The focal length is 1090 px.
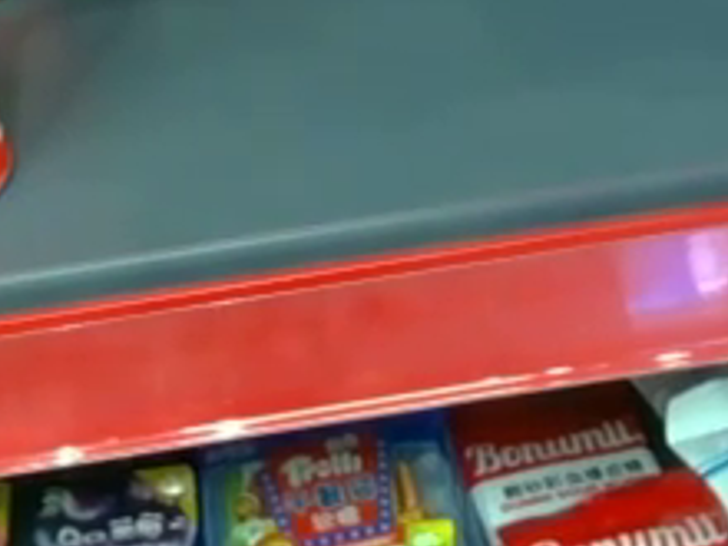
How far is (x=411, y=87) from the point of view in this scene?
308 millimetres

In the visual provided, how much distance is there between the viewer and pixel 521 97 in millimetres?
300

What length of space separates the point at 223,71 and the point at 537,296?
4.75 inches

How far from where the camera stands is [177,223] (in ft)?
0.860

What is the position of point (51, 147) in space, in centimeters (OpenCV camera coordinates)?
(-8.6, -3.5, 29.2)

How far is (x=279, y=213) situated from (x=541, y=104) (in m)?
0.082

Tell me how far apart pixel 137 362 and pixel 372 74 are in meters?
0.115

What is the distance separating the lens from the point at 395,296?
253mm

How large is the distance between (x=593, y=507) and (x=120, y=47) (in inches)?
16.65

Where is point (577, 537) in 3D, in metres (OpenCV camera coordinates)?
(0.120, 0.151, 0.620)

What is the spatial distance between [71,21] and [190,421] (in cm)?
16.1

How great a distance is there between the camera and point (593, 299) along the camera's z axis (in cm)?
26.1

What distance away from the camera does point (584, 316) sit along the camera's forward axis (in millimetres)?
262

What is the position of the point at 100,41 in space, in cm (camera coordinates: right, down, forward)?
(-8.3, -7.3, 33.7)

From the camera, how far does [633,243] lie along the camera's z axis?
259mm

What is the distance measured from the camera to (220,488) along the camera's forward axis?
654 millimetres

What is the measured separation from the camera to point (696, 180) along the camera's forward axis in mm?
269

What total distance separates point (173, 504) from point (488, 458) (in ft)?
0.652
